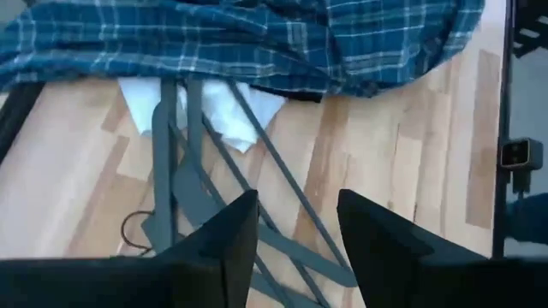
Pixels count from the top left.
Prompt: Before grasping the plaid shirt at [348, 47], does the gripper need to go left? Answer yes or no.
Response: No.

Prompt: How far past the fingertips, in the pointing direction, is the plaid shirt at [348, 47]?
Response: 31.7 centimetres.

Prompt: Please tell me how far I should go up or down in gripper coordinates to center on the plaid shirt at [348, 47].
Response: Up: 6.6 centimetres.

